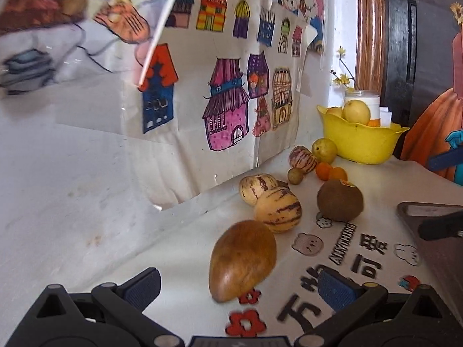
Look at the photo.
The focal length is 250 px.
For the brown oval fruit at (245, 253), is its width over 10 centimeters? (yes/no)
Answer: No.
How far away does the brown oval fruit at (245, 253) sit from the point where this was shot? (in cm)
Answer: 18.4 centimeters.
